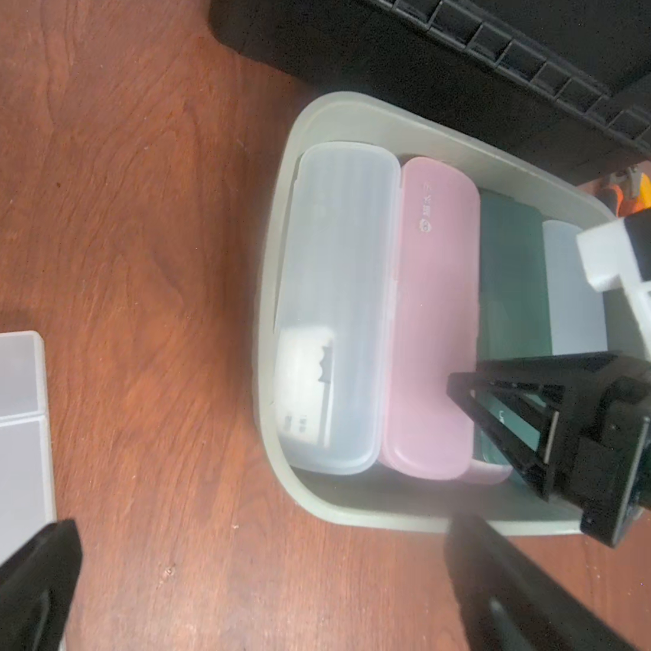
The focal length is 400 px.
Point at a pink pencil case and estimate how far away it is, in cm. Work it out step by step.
Position in the image: (426, 427)
Endpoints: (443, 479), (467, 178)
Size in the image = √((467 − 443)² + (479 − 178)²) = 302 px
Actual size ≈ 21.8 cm
Depth = focal length × actual size ÷ size in the image = 400 × 21.8 ÷ 302 = 28.9 cm
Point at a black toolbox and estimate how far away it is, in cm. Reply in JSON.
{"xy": [584, 54], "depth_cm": 26.8}
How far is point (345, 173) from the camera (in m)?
0.29
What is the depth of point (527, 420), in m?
0.24
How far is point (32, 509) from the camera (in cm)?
20.0
